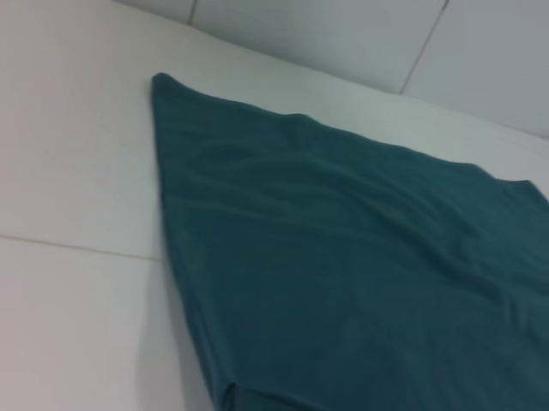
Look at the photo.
> Depth to the point at (293, 334), please. Report lengths in centimetres.
Approximately 30.5 cm
> How far back from the lens is the point at (125, 89)? Report lengths in centimetres.
Approximately 52.4 cm
> How far is the point at (366, 242) to the point at (125, 89)? Report lengths in centimetres.
Approximately 28.4 cm
> Estimate how far from the lens the point at (500, 49) is. Report lengths in centimetres.
Approximately 93.8 cm
> What depth does the camera see the point at (343, 300) at? Report lengths in centimetres.
Approximately 35.0 cm
